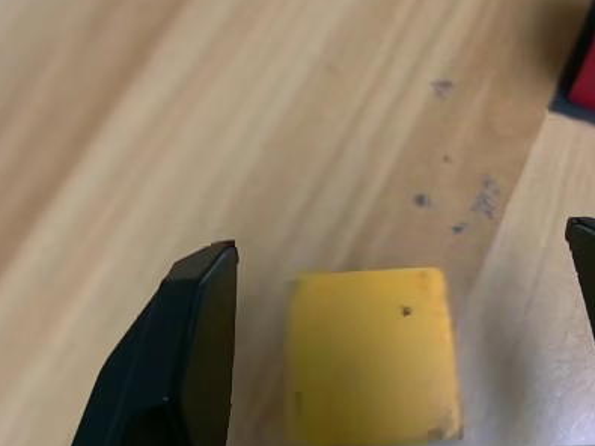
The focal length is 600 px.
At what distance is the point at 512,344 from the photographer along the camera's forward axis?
167 mm

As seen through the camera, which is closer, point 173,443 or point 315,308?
point 173,443

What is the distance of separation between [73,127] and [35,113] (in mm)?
17

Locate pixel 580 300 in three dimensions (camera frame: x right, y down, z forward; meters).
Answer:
(0.083, 0.023, 0.168)

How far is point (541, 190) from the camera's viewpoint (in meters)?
0.182

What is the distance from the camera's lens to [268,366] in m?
0.175

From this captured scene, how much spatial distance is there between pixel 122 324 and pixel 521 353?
11.9cm

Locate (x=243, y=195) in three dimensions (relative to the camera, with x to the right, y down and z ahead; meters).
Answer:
(-0.017, -0.009, 0.196)

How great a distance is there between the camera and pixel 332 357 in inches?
5.31

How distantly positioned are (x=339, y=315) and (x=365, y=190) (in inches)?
2.46

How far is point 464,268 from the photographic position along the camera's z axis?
17.7cm

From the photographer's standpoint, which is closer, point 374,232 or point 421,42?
point 374,232

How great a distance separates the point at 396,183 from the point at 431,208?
14 mm

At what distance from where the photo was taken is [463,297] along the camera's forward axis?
6.83 inches

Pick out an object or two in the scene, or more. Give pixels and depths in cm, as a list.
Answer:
- yellow block [374,357]: 13.4 cm

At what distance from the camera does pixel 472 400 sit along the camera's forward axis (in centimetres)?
16.3

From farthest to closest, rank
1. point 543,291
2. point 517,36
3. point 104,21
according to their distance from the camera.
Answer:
1. point 104,21
2. point 517,36
3. point 543,291

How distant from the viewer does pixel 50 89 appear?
0.222m
